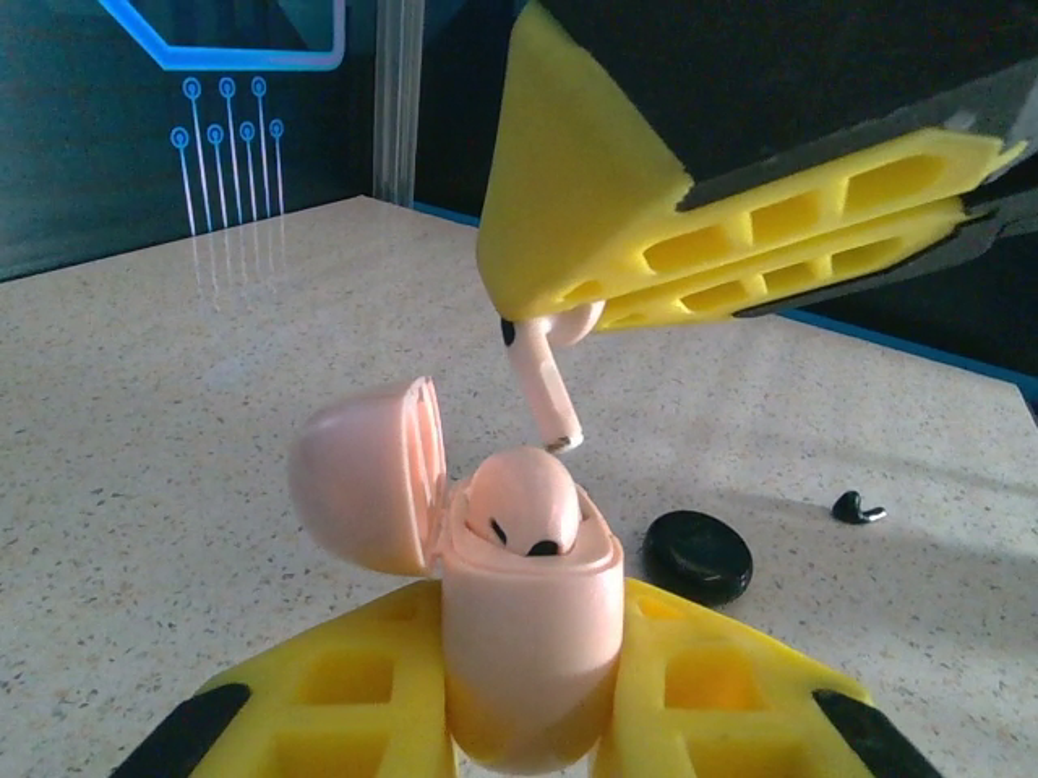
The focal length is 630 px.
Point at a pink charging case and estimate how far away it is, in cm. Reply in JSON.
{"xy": [531, 691], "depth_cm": 6.2}
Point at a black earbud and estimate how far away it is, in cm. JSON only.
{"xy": [855, 509], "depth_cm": 33.6}
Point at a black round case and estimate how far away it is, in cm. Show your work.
Pixel: (699, 558)
Edges: (646, 536), (752, 578)
Size in pixels = sqrt((752 - 646)^2 + (578 - 536)^2) = 114 px
Actual size ≈ 4.8 cm
Depth = focal length * actual size / size in pixels = 630 * 4.8 / 114 = 26.5 cm
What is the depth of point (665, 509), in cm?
33.0
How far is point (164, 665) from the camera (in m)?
0.220
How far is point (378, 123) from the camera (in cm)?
75.0
